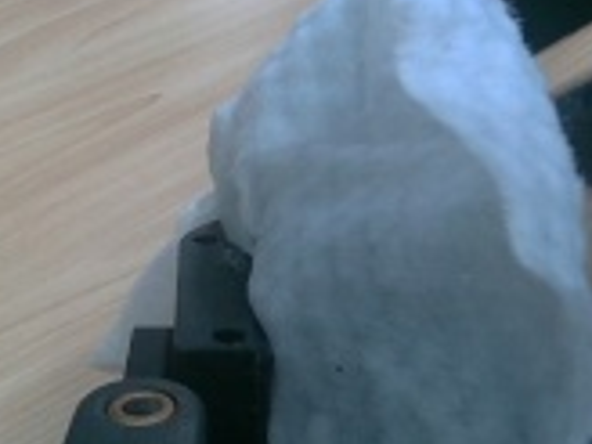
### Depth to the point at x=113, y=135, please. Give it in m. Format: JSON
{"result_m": 0.290}

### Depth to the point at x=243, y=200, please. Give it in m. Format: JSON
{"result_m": 0.089}

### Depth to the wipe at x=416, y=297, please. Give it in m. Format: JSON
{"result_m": 0.066}

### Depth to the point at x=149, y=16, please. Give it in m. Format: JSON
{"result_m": 0.348}

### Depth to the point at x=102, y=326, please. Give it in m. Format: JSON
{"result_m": 0.231}

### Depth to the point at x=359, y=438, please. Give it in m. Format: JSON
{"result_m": 0.070}

